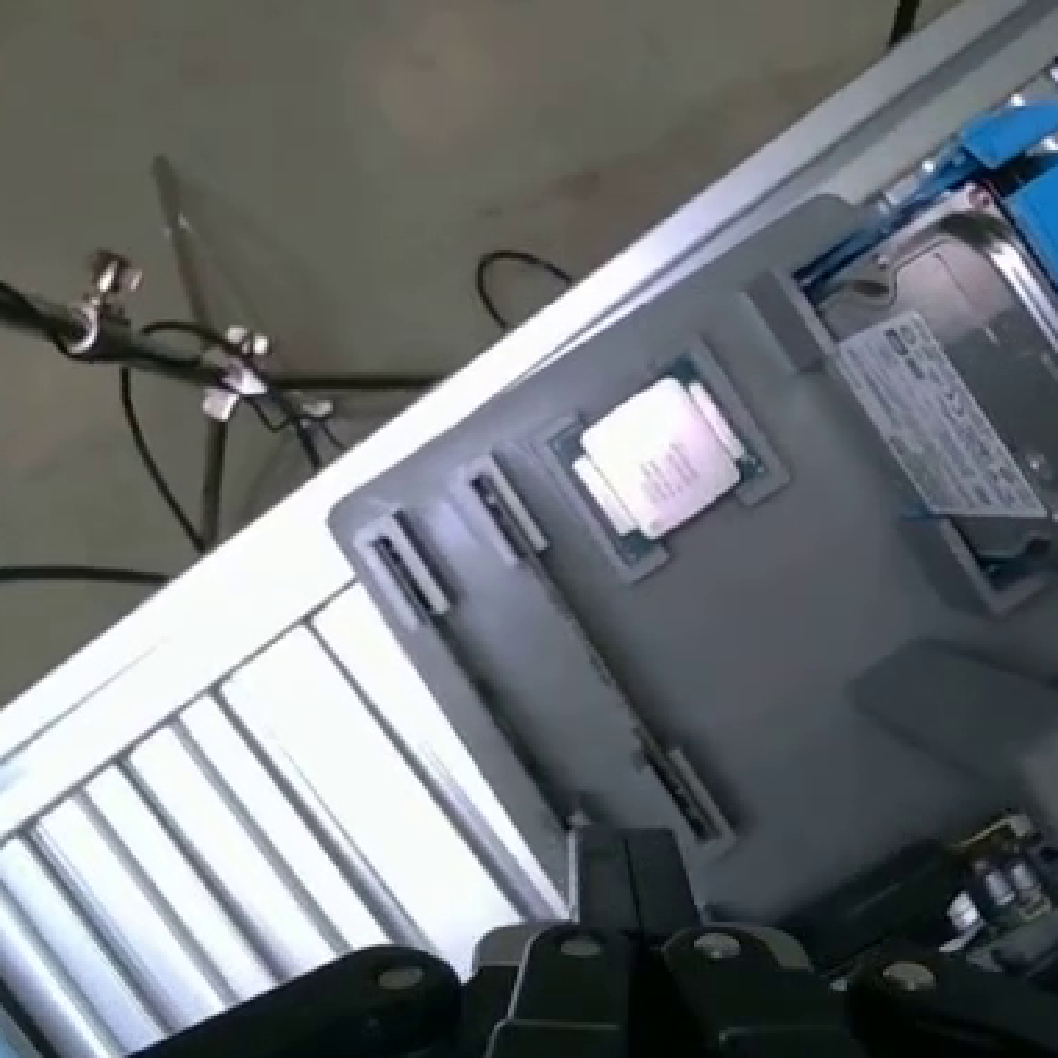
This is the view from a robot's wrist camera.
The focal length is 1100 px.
the on-screen vertical direction for getting the hard drive to the gray parts tray at (845, 578) is down
For the CPU to get to the hard drive, it must be dragged across the image to the right.
The horizontal direction the CPU must move in the image to reach the gray parts tray at (845, 578) is right.
